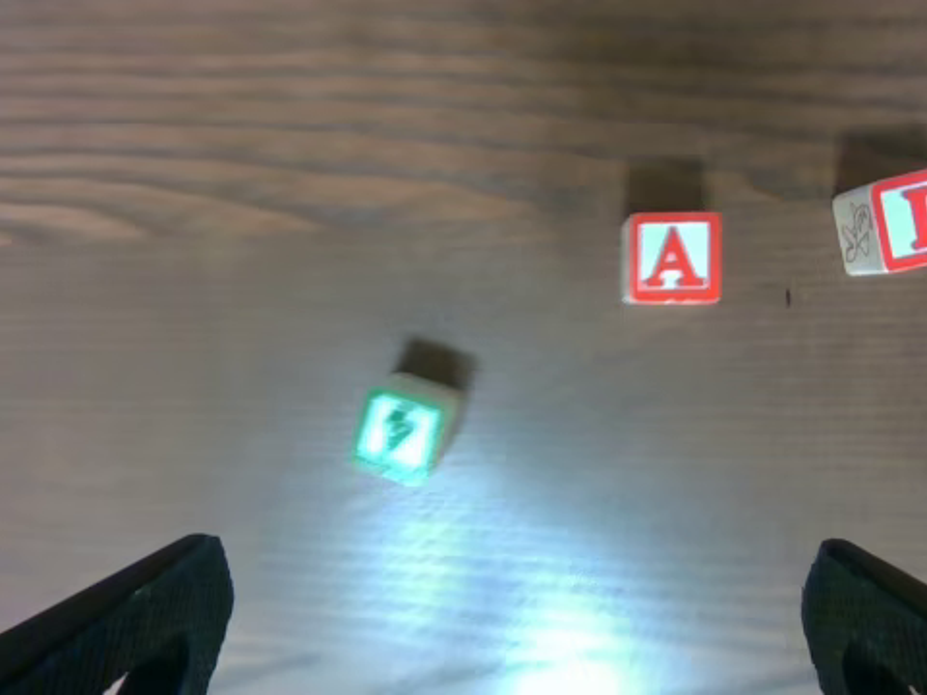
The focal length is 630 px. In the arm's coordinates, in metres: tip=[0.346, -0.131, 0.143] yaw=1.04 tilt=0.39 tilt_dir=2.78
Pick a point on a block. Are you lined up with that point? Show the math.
Block: pixel (906, 228)
Spot straight below the gripper: (534, 406)
Offset right in the image ≈ 0.121 m
Offset up in the image ≈ 0.067 m
Image right, in the arm's axes = (cos(yaw), sin(yaw)) = (cos(1.04), sin(1.04)) = (0.506, 0.862)
Image up, in the arm's axes = (-sin(yaw), cos(yaw)) = (-0.862, 0.506)
Move = offset right × image right + offset up × image up = 0.121 × (0.506, 0.862) + 0.067 × (-0.862, 0.506) = (0.003, 0.138) m
Target = tip + move = (0.346, -0.131) + (0.003, 0.138) = (0.349, 0.007) m
Length of the move = √(0.003² + 0.138²) = 0.138 m
Lined up (within 0.02 m)? 0.138 ≥ 0.02, so no
